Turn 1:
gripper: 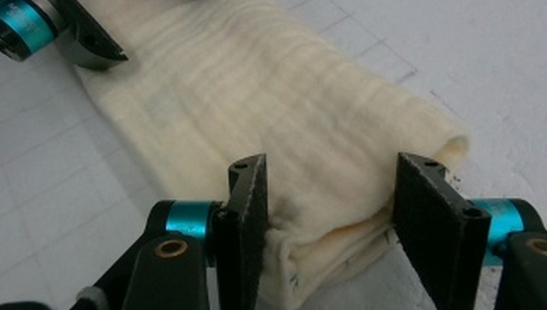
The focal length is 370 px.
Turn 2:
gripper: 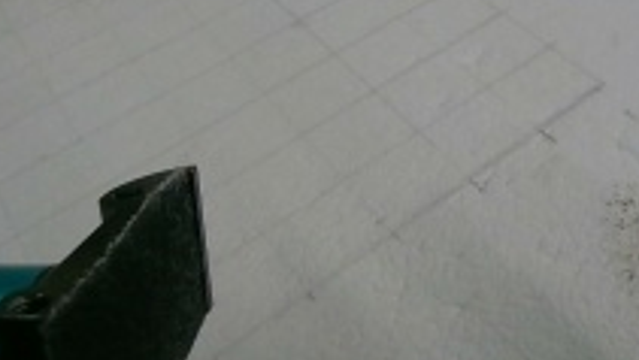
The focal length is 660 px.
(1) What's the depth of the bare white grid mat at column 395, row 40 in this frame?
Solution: 19.3 cm
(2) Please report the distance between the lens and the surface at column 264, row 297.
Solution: 14.9 cm
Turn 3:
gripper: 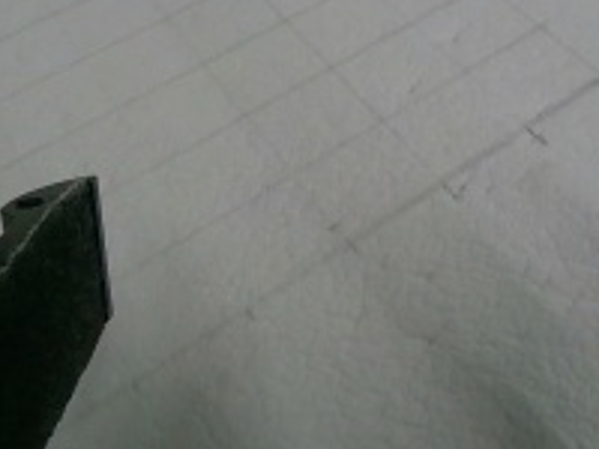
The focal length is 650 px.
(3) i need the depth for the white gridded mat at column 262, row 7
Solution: 16.3 cm
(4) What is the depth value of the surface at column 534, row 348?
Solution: 11.7 cm
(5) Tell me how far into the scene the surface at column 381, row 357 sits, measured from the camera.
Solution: 11.8 cm
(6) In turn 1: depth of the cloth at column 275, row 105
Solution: 11.9 cm
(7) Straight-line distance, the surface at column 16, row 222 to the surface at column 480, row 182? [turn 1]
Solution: 15.0 cm
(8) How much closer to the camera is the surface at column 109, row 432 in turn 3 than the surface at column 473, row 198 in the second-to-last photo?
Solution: 4.1 cm
